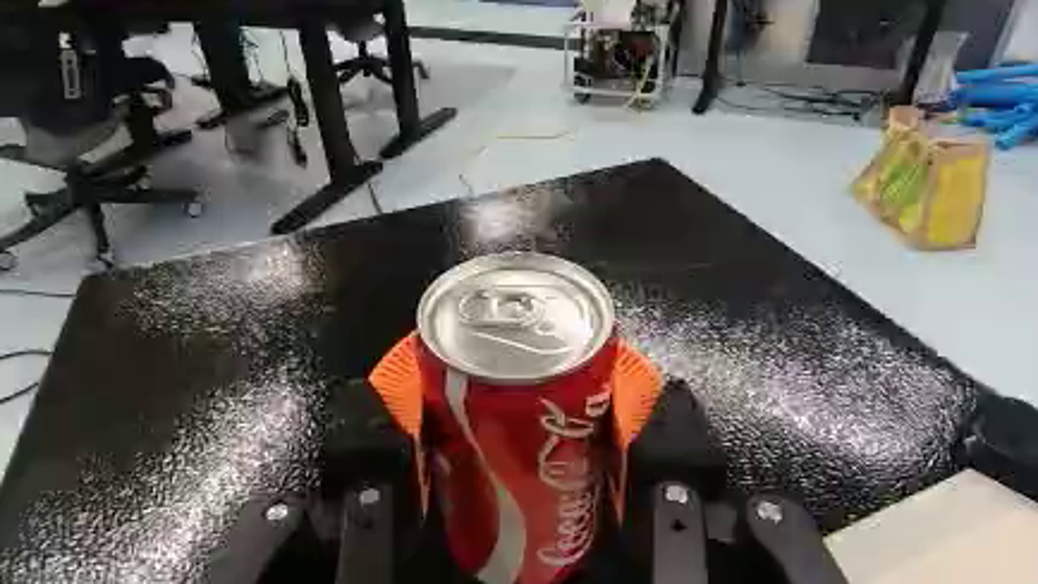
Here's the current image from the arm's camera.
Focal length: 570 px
Would the pale strip have to move leftward in the picture to reach its centre? yes
Nudging the yellow bag at 929,185 so it sits further from the image's vertical centre line means moving it which way, right or left? right
